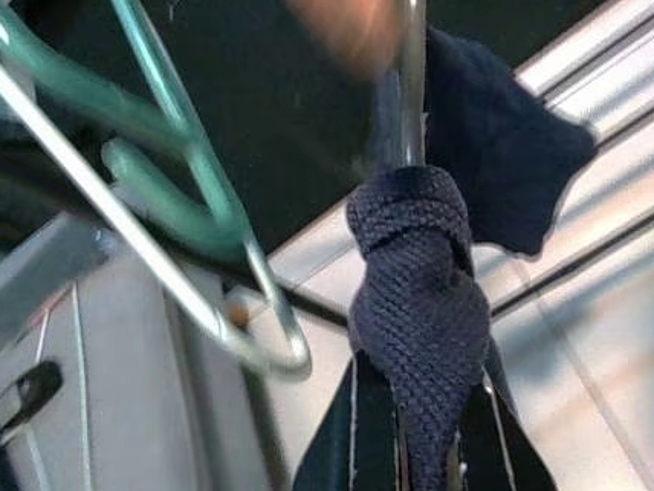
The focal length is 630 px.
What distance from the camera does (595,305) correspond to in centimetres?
72.9

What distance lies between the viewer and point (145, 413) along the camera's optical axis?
24.70 inches

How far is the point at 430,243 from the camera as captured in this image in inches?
3.58

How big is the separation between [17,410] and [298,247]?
0.472m

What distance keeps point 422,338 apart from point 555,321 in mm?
728

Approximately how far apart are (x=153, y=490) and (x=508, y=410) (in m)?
0.577

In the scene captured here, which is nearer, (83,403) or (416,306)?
(416,306)

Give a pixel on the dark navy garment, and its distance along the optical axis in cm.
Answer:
(428, 292), 8.6 cm

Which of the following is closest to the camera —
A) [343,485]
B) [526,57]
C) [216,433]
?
[343,485]

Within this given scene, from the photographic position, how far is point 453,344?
0.080 m

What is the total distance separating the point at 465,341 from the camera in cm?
8.1

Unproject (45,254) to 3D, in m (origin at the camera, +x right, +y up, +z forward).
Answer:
(-0.380, -0.013, 0.864)

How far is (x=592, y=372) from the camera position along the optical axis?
70.9 centimetres

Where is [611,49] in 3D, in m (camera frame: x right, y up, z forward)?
(0.379, 0.260, 0.816)

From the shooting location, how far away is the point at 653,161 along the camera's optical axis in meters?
0.739

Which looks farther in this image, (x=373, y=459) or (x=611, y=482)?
(x=611, y=482)

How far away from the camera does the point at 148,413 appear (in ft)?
2.057
